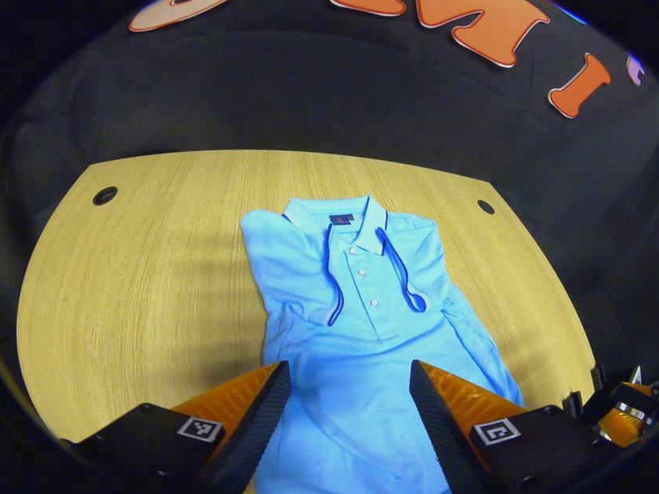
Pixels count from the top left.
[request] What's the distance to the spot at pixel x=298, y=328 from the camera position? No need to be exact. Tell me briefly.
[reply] Around 264 mm.
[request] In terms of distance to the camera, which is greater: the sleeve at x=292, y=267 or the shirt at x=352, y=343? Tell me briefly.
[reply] I think the sleeve.
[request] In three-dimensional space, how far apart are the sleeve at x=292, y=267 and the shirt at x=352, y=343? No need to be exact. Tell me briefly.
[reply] Somewhere around 130 mm.
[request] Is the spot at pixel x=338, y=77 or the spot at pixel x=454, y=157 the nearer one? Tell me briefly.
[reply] the spot at pixel x=338, y=77
